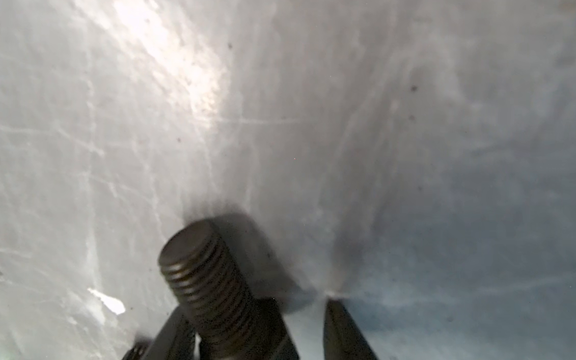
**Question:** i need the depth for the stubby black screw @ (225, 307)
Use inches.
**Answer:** Approximately 3.2 inches

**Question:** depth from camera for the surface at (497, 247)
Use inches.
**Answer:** Approximately 3.2 inches

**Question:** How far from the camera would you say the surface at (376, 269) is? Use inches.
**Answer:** Approximately 3.6 inches

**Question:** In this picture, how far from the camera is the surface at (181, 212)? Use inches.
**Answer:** Approximately 3.4 inches

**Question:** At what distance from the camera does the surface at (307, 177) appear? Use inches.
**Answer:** Approximately 3.0 inches

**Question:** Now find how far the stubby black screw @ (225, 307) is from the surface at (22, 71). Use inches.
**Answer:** Approximately 2.6 inches

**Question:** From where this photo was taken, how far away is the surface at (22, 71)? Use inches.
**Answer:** Approximately 2.6 inches

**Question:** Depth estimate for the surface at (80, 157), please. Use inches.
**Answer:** Approximately 3.1 inches

